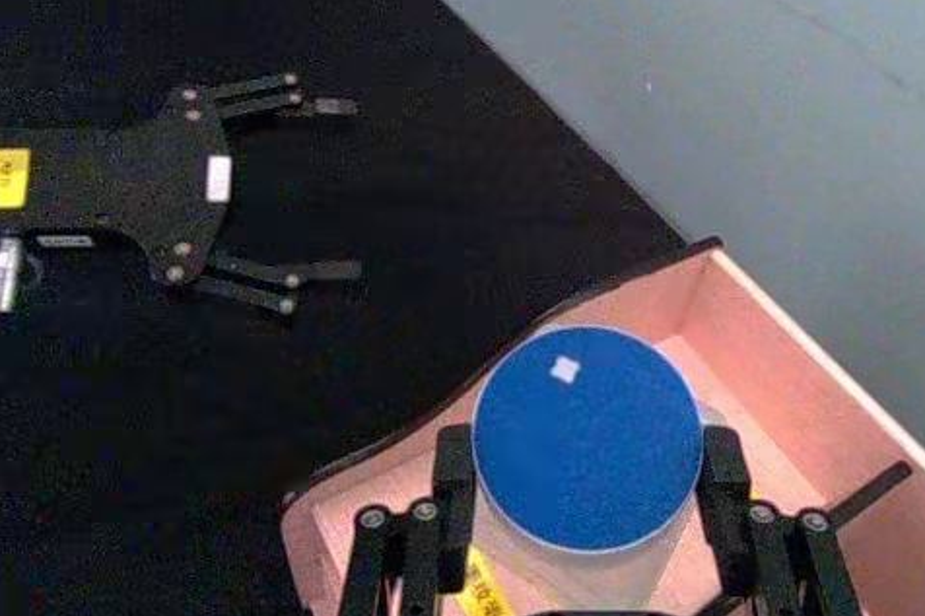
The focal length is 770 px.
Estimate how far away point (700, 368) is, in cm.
33.6
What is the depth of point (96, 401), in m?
0.374
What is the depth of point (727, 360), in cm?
32.4
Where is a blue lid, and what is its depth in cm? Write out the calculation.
Position in the image: (585, 436)
Edge pixels: (473, 439), (700, 439)
Size in the image = 700 - 473 = 227 px
Real size: about 4.6 cm
Distance from the camera = focal length * real size / size in the image = 770 * 4.6 / 227 = 15.6 cm
